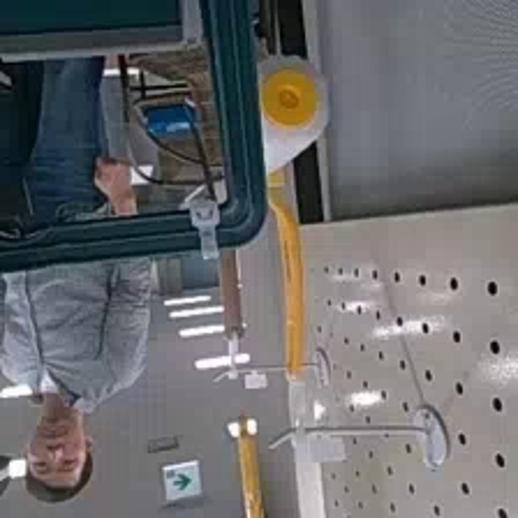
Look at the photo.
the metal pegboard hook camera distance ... 0.30 meters
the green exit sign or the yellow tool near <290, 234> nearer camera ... The yellow tool
